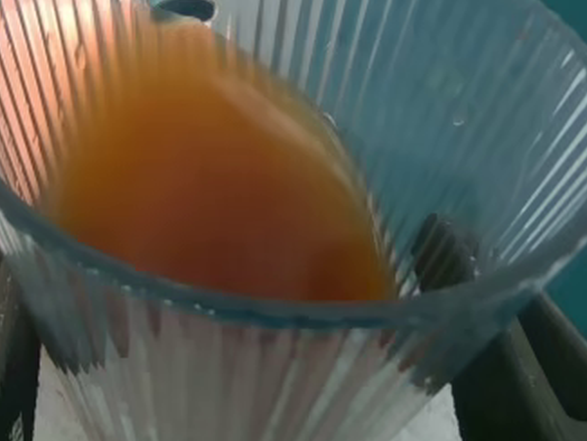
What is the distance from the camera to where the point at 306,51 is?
0.134m

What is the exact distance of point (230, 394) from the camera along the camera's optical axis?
6.7cm

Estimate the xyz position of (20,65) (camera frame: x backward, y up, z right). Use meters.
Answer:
(-0.095, 0.027, -0.046)

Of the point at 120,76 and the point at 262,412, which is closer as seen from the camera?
the point at 262,412

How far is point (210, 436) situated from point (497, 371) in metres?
0.046

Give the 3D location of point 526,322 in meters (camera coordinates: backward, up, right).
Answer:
(-0.099, -0.016, 0.036)

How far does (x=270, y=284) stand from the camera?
12.3 cm

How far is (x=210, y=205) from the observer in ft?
0.424

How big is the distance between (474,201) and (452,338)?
0.053 metres

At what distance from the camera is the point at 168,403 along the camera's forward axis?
7.2 cm

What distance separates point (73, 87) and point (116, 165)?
1.9 centimetres

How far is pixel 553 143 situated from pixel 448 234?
0.029 m

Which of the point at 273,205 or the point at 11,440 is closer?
the point at 11,440

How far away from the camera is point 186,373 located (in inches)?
2.56

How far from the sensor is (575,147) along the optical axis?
0.306 feet

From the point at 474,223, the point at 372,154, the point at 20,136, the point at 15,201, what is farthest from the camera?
the point at 372,154

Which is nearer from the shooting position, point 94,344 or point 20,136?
point 94,344

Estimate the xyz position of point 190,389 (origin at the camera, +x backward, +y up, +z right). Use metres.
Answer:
(-0.068, -0.020, -0.012)

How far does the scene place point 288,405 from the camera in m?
0.069

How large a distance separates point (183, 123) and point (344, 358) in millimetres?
84

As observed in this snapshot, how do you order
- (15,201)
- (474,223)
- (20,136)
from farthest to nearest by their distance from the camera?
(474,223) → (20,136) → (15,201)

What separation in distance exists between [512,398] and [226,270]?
0.058 metres

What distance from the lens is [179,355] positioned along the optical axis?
0.205ft
